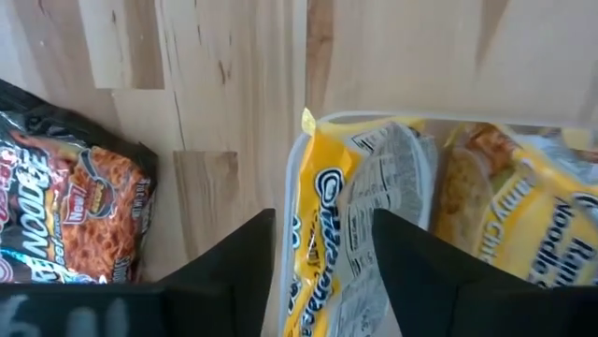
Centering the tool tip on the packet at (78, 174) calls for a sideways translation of 5.6 in to the left.
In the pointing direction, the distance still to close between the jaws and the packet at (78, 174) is 2.7 in.
